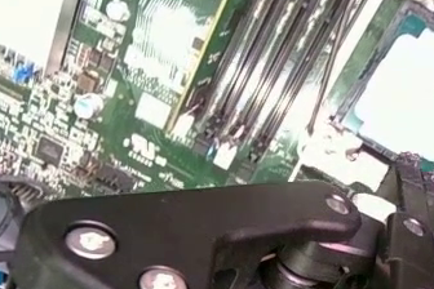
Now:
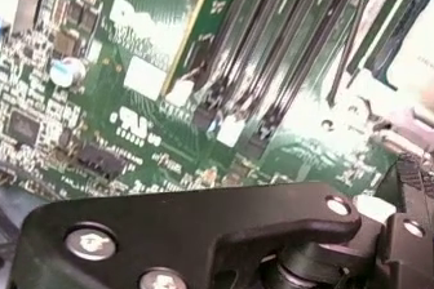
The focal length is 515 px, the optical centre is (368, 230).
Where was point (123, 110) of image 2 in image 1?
[134, 136]
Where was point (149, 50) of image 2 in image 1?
[156, 88]
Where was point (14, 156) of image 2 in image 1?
[41, 174]
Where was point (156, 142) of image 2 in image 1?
[163, 163]
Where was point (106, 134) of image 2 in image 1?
[120, 156]
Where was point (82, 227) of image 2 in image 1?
on the gripper
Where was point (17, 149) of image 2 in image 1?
[44, 168]
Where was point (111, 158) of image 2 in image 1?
[124, 176]
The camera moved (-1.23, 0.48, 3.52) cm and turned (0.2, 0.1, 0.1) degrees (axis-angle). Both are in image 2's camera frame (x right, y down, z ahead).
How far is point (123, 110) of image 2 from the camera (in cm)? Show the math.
Same point in image 1: (134, 136)
Lens distortion: small
Corrected for the turn = (134, 136) rotated by (-0.2, -0.1, -0.1) degrees = (133, 138)
Shift in y = 138 − 110 = 28 px
Pixels from centre = 138 − 230 = -92 px
Depth = (focal length × move down − pixels from centre × move ahead) / shift = (515 × 0.48 − (-92) × 3.52) / 28 = (247.2 − (-323.84)) / 28 = 571.04 / 28 = 20.4 cm
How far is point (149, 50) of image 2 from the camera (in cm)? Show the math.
Same point in image 1: (156, 88)
Lens distortion: small
Corrected for the turn = (156, 88) rotated by (-0.2, -0.1, -0.1) degrees = (155, 90)
Shift in y = 90 − 50 = 40 px
Pixels from centre = 90 − 230 = -140 px
Depth = (focal length × move down − pixels from centre × move ahead) / shift = (515 × 0.48 − (-140) × 3.52) / 40 = (247.2 − (-492.8)) / 40 = 740 / 40 = 18.5 cm
